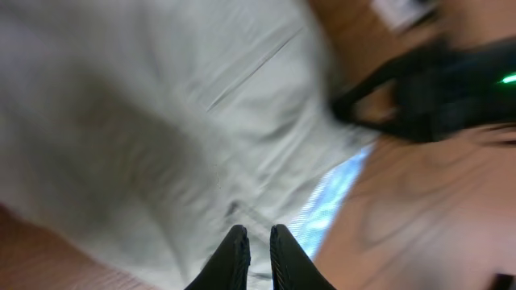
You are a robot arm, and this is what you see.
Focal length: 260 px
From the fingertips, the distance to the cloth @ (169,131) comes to 0.13 m.
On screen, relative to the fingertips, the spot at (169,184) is higher.
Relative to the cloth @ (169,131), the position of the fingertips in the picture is lower.
